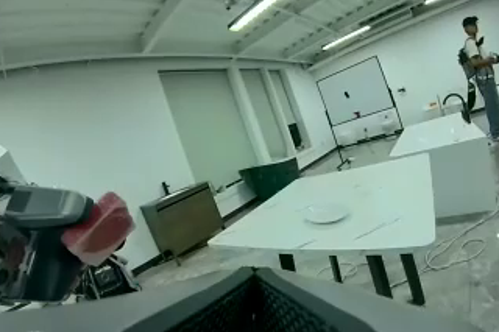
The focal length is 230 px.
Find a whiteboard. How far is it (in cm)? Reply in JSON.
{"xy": [354, 94], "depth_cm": 408.6}
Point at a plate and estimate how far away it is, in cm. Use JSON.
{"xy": [320, 212], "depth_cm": 74.2}
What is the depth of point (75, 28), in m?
2.169
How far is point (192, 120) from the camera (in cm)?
385.2
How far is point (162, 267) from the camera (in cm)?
264.7
